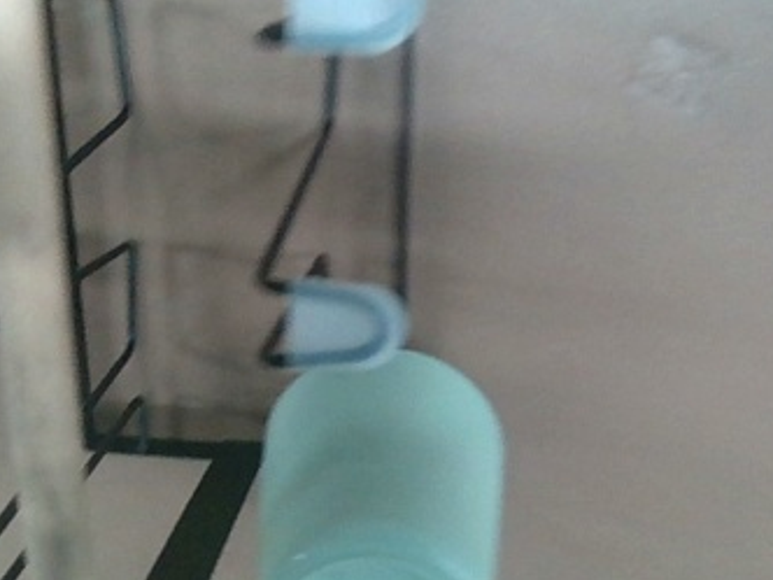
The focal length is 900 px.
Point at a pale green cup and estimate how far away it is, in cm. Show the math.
Pixel: (383, 471)
Edges: (262, 526), (497, 535)
Size in pixels = √((497 − 262)² + (535 − 526)²) = 235 px
Actual size ≈ 6.4 cm
Distance from the camera = focal length × actual size / size in pixels = 900 × 6.4 / 235 = 24.5 cm
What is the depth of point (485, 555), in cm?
23.6
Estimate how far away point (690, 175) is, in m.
0.328
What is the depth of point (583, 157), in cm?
32.7
